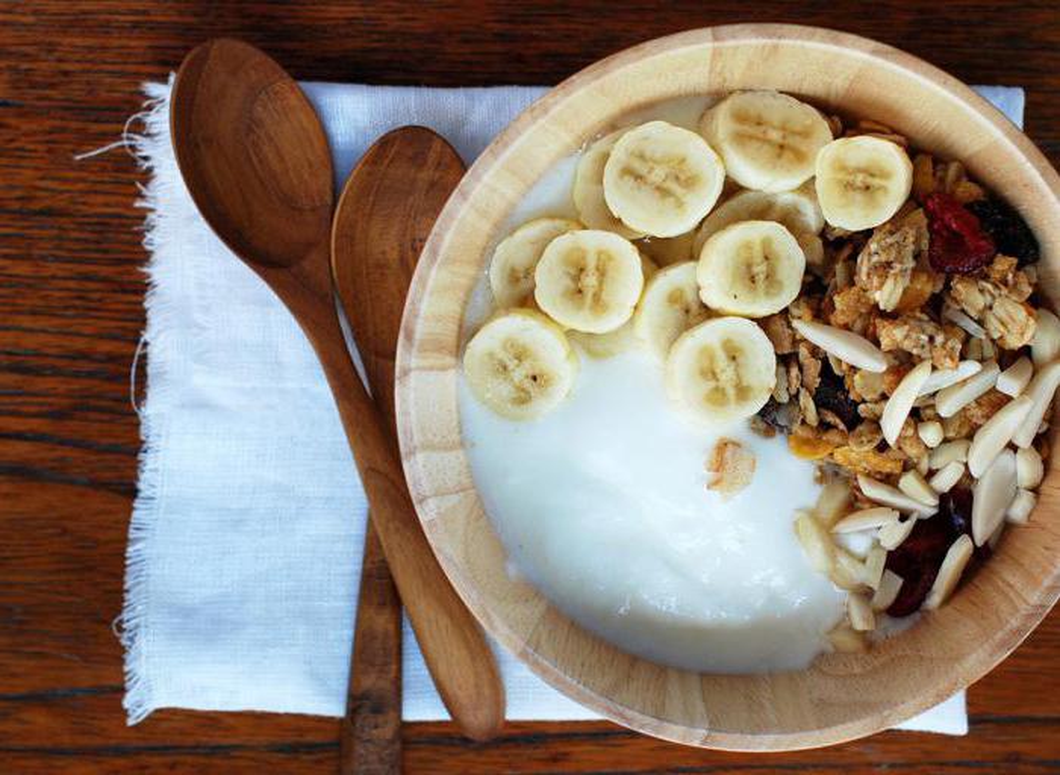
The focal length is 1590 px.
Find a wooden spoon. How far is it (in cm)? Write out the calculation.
Pixel: (286, 245)
Edges: (208, 46), (486, 736)
Size in the image = √((486 − 208)² + (736 − 46)²) = 744 px
Physical size ≈ 19.9 cm
Distance from the camera = focal length × physical size ÷ size in the image = 1590 × 19.9 ÷ 744 = 42.5 cm
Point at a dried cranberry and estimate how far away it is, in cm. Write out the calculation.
Pixel: (919, 562)
Edges: (897, 615), (939, 515)
Size in the image = √((939 − 897)² + (615 − 515)²) = 108 px
Physical size ≈ 2.8 cm
Distance from the camera = focal length × physical size ÷ size in the image = 1590 × 2.8 ÷ 108 = 41.2 cm
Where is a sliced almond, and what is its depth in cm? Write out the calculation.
Pixel: (994, 495)
Edges: (977, 545), (1009, 450)
Size in the image = √((1009 − 977)² + (545 − 450)²) = 100 px
Physical size ≈ 2.5 cm
Distance from the camera = focal length × physical size ÷ size in the image = 1590 × 2.5 ÷ 100 = 39.8 cm
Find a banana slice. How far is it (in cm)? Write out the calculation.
Pixel: (766, 209)
Edges: (703, 221), (818, 205)
Size in the image = √((818 − 703)² + (221 − 205)²) = 116 px
Physical size ≈ 3.0 cm
Distance from the camera = focal length × physical size ÷ size in the image = 1590 × 3.0 ÷ 116 = 41.1 cm
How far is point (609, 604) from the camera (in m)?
0.407
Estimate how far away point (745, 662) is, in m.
0.408
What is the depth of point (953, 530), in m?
0.407
